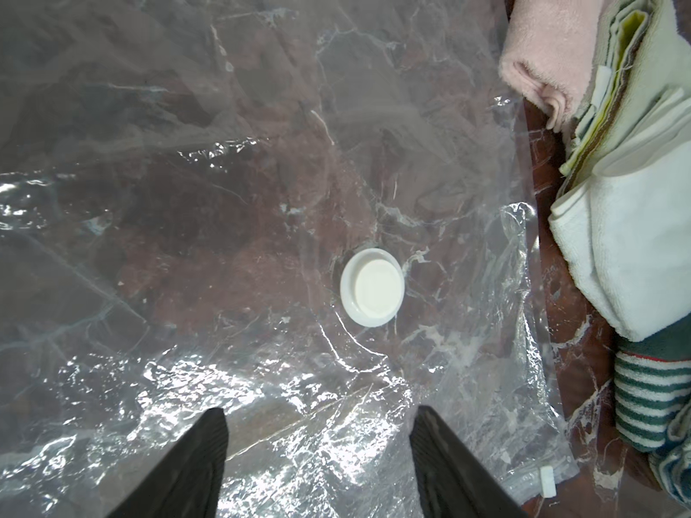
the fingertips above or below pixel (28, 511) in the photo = above
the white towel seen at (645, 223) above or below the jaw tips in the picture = above
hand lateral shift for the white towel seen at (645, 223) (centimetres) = right by 32
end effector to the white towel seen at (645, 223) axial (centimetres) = 20
